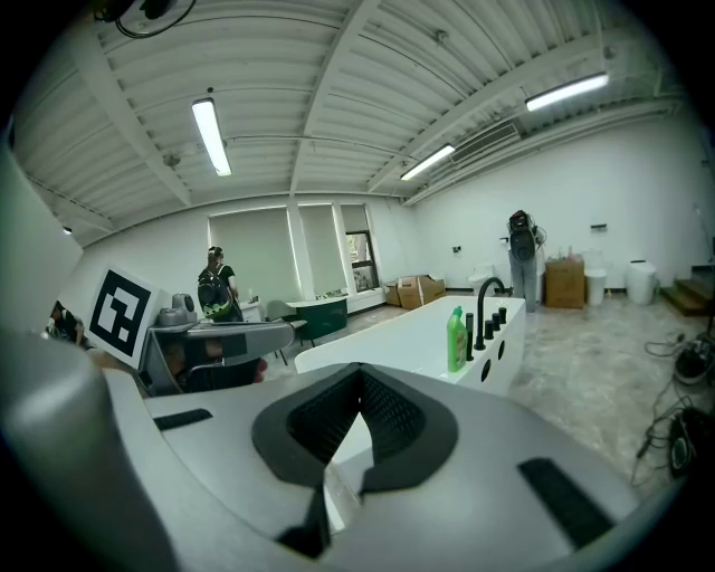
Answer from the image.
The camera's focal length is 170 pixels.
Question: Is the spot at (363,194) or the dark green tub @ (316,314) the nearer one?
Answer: The dark green tub @ (316,314).

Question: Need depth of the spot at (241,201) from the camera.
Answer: 263 cm.

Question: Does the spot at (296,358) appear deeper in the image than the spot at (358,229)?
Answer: No.

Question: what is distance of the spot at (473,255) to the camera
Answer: 320 cm.

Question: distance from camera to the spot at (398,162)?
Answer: 250 cm.

